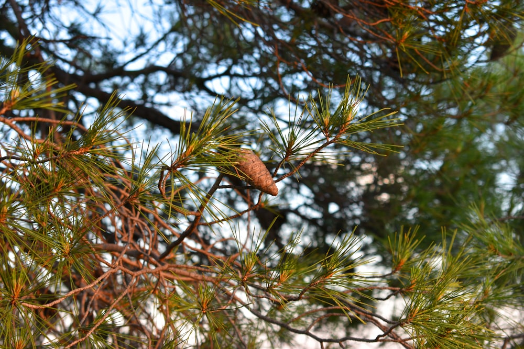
### Tell me if the pine cone at [255, 172] is beyond 50 cm from the camera.
(A) Yes
(B) No
(A) Yes

### What is the distance between the pine cone at [255, 172] and the surface at [1, 86], measured point to point?
(A) 77.5 cm
(B) 32.9 cm
(C) 50.5 cm
(B) 32.9 cm

### Quick one: depth of the surface at [64, 150]?
(A) 85.8 cm
(B) 159.0 cm
(C) 46.3 cm
(A) 85.8 cm

### Calculate the distance from the surface at [84, 169] to the surface at [64, 150].
(A) 10.1 cm
(B) 2.3 cm
(C) 6.2 cm
(D) 3.8 cm
(D) 3.8 cm

### What's the camera depth reading for the surface at [331, 117]?
(A) 54.8 cm
(B) 90.2 cm
(C) 148.6 cm
(B) 90.2 cm

### I'd like the distance from the camera to the surface at [1, 86].
(A) 166.3 cm
(B) 82.1 cm
(B) 82.1 cm

### Work out how far the surface at [84, 169] is from the camera's viewpoint.
(A) 84.8 cm
(B) 50.8 cm
(A) 84.8 cm

